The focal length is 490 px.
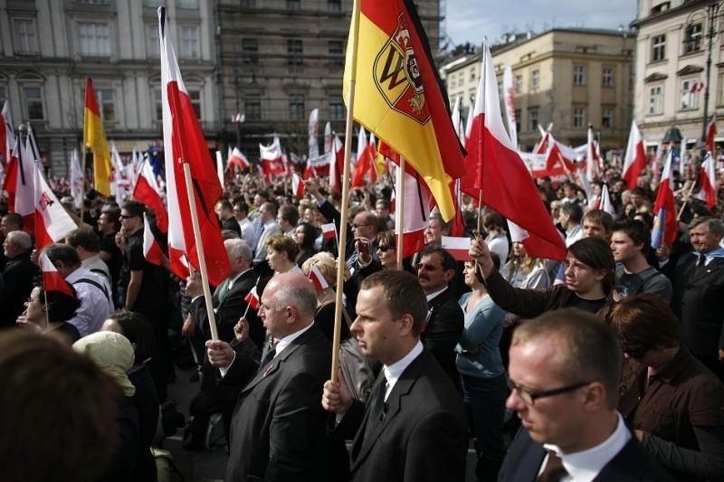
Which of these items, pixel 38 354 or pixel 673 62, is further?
pixel 673 62

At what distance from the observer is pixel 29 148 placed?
7.82m

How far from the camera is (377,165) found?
1551cm

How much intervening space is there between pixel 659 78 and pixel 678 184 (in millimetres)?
29316

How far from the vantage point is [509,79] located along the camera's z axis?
1002cm

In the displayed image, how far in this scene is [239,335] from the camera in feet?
12.8

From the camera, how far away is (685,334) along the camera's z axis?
4688mm

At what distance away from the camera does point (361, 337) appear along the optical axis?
246 cm

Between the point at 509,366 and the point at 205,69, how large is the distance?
4509 centimetres

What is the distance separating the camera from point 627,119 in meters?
52.2

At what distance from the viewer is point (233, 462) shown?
2752mm

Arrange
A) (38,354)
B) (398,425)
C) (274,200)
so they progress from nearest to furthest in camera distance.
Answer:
(38,354), (398,425), (274,200)

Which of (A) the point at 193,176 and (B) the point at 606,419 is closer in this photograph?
(B) the point at 606,419

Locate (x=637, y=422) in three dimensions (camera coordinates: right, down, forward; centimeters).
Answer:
(134, 88, 239)

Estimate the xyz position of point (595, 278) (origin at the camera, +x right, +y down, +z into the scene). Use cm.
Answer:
(158, 25, 333)

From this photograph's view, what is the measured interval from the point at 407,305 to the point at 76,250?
3.97m

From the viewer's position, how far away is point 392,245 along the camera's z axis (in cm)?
489

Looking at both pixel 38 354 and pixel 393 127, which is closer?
pixel 38 354

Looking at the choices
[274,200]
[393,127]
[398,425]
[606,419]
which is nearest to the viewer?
[606,419]

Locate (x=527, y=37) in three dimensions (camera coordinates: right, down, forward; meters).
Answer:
(18.94, -23.35, 56.47)

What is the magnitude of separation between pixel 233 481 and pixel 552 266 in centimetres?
414

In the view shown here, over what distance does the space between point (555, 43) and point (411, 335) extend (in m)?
55.1

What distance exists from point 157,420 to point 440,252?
2276 millimetres
